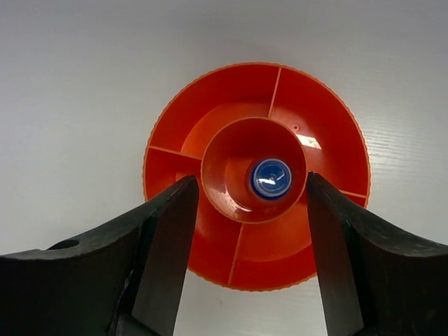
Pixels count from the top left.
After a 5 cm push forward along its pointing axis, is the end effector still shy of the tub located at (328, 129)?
Yes
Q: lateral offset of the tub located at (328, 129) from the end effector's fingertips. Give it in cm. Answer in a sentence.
Compared with the fingertips, the tub located at (328, 129) sits off to the side by 5.3 cm right.
